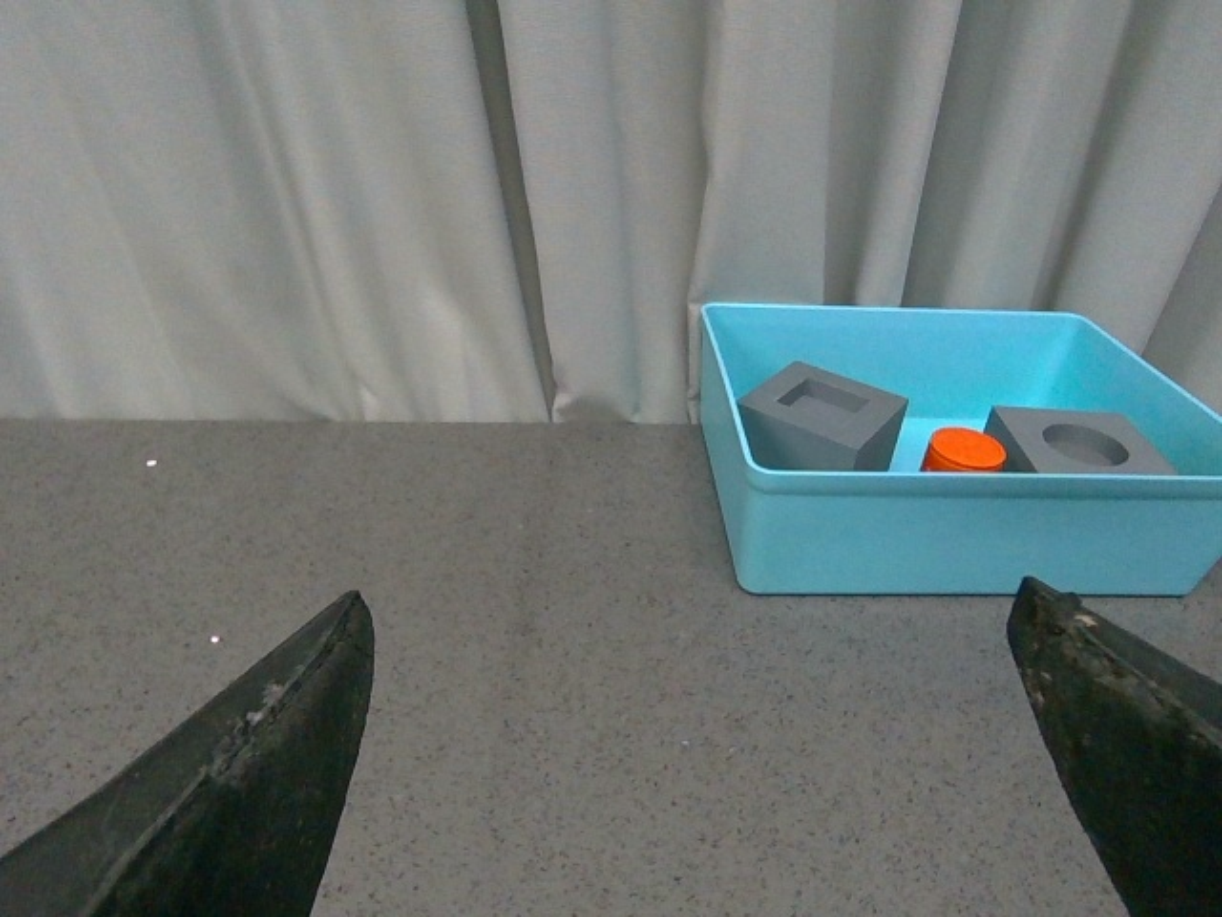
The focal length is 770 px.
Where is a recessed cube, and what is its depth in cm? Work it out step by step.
Position in the image: (1045, 440)
Edges: (996, 438), (1151, 446)
Apparent span = sqrt((1151 - 996)^2 + (446 - 438)^2) = 155 px
Actual span ≈ 9.6 cm
Distance from the camera = focal length * actual span / apparent span = 770 * 9.6 / 155 = 47.7 cm
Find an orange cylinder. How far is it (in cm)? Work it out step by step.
Position in the image: (957, 447)
Edges: (927, 449), (1005, 449)
Apparent span = 1005 - 927 = 78 px
Actual span ≈ 5.0 cm
Distance from the camera = focal length * actual span / apparent span = 770 * 5.0 / 78 = 49.4 cm
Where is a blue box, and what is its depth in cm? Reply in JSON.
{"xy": [902, 530], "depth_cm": 44.6}
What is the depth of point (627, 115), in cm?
53.5
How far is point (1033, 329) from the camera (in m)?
0.630
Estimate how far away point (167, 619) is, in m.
0.456
